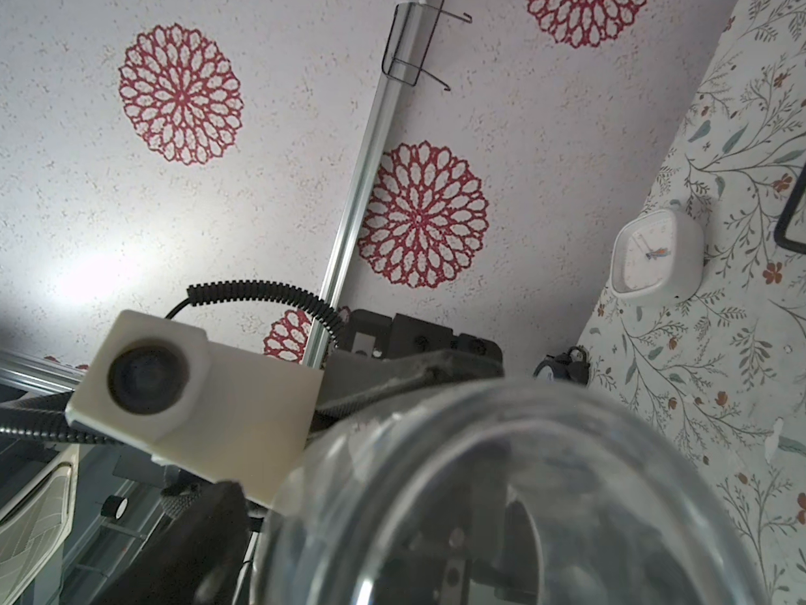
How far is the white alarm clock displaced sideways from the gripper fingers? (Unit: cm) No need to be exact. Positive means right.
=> +24
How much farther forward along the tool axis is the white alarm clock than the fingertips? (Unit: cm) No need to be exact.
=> 35
